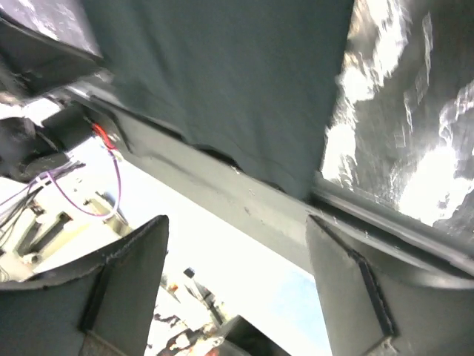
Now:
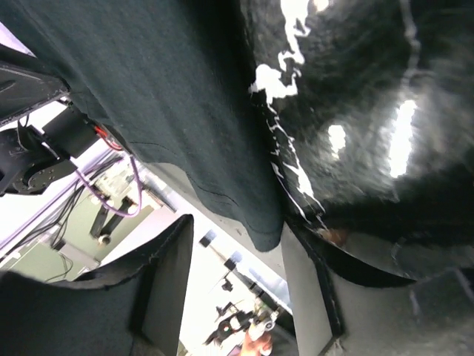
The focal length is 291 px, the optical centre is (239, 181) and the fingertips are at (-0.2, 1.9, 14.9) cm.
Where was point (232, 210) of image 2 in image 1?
[273, 173]
